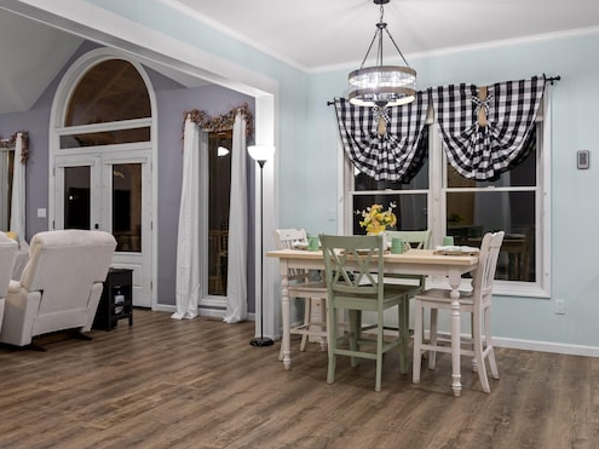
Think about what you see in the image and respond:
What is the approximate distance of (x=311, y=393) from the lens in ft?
12.3

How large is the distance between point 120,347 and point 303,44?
3081mm

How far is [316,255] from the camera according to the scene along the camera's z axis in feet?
13.9

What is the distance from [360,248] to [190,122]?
346 cm

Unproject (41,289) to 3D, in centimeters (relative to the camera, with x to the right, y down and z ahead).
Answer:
(-213, 54, 486)

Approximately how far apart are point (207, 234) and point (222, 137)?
3.67ft

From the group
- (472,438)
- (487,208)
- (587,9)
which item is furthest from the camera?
(487,208)

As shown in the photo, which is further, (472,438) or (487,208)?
(487,208)

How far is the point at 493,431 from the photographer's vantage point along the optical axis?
3.08m

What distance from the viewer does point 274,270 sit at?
5.54 metres

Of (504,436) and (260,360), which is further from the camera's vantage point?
(260,360)

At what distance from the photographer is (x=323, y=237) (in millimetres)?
3872

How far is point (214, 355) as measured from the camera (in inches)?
188

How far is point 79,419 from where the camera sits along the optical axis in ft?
10.7

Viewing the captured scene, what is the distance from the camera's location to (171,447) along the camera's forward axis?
9.44 ft

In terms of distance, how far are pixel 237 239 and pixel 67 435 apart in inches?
134

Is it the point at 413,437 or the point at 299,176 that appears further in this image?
the point at 299,176

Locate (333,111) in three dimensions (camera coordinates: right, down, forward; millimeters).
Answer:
(338, -1127, 5893)

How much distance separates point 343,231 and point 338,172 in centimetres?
60

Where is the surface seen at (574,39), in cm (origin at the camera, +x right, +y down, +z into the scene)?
(225, -152, 483)

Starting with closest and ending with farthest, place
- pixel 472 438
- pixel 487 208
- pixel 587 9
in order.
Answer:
pixel 472 438 < pixel 587 9 < pixel 487 208

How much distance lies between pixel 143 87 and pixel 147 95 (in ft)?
0.32

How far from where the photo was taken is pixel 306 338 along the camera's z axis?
16.4 feet
